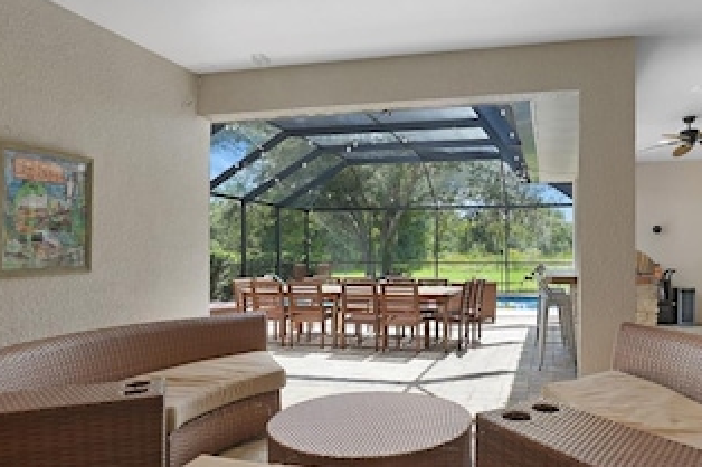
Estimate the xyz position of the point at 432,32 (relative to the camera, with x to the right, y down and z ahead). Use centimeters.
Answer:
(63, -144, 384)

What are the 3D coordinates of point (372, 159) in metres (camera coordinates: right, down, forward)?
(0.49, -1.31, 9.72)

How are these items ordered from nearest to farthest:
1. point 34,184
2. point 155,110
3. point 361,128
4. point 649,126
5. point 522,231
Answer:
point 34,184
point 155,110
point 649,126
point 361,128
point 522,231

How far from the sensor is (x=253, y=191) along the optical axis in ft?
30.5

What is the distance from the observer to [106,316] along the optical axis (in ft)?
13.5

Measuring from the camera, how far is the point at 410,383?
4.81m

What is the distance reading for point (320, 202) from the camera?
10901 millimetres

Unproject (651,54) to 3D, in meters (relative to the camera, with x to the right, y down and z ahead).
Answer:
(2.42, -1.42, 3.96)

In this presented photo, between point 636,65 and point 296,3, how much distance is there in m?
2.66

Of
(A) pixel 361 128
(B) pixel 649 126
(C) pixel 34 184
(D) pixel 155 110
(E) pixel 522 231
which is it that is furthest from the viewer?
(E) pixel 522 231

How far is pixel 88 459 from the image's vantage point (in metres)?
2.31

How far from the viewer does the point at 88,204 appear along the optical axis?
3.95 m

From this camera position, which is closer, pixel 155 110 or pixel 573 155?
pixel 155 110

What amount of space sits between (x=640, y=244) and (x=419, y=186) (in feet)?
14.1

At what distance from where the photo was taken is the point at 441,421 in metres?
2.69

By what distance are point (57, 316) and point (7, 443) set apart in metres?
1.66

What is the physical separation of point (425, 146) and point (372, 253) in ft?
10.2

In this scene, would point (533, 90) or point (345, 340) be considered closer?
point (533, 90)

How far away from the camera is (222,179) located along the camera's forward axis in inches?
332

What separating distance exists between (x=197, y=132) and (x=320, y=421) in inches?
124

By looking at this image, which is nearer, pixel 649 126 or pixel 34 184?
pixel 34 184

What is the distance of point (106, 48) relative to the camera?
4.16m

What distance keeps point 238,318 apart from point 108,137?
158 centimetres
